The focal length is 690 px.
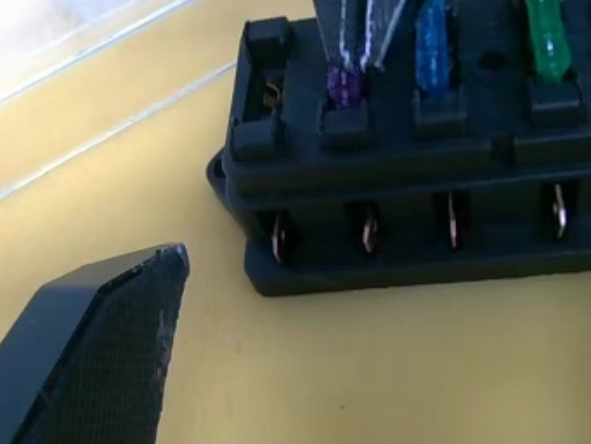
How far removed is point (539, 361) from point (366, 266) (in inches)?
1.31

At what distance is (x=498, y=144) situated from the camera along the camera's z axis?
104mm

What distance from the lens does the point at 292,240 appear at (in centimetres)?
12.4

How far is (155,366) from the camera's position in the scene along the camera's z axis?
0.088 m

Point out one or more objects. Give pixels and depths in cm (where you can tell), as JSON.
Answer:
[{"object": "blue fuse", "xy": [435, 42], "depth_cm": 10.7}, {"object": "clear cover", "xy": [85, 26]}, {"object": "small purple fuse", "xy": [345, 87], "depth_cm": 10.6}, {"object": "green fuse", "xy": [543, 26], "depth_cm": 10.3}]

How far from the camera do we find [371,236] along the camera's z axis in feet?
0.387

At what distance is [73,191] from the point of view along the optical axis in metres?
0.154

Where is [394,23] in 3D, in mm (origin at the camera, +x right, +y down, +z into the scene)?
(14, -29, 99)

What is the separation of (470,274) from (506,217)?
12 mm

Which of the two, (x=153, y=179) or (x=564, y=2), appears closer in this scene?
(x=564, y=2)

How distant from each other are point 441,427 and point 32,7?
15.5cm

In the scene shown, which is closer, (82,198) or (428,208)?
(428,208)

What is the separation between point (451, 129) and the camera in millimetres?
103

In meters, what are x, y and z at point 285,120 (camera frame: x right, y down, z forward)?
(-0.002, -0.017, 0.114)

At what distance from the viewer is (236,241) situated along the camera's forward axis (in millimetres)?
138

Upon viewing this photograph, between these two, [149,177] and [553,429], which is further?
[149,177]

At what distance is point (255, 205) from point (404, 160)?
1.06 inches

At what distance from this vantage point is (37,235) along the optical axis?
5.95 inches
